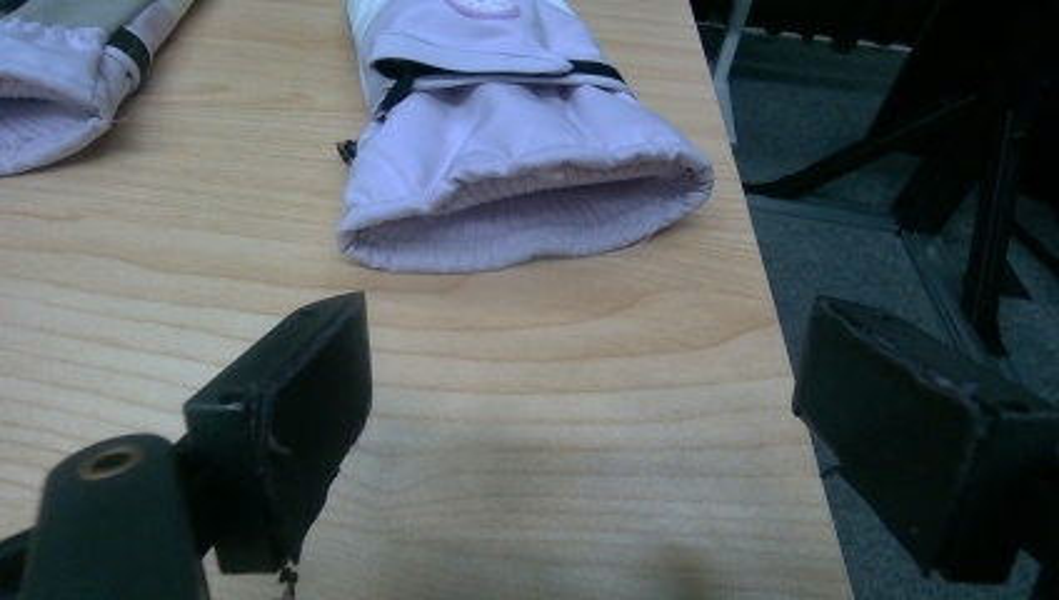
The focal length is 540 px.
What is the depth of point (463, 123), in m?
0.170
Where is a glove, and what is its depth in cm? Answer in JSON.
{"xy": [520, 166], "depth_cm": 14.9}
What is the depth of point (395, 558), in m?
0.112
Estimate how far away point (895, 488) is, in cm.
7.3
